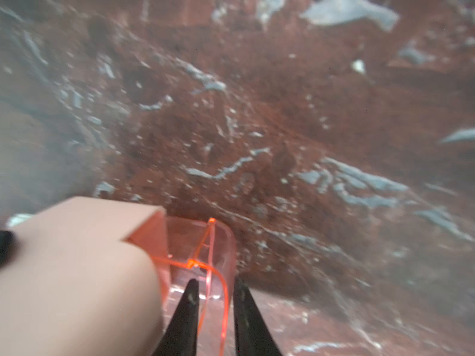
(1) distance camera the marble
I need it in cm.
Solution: 8.1
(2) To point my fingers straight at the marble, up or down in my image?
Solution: up
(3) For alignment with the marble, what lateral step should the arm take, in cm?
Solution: left by 0.5
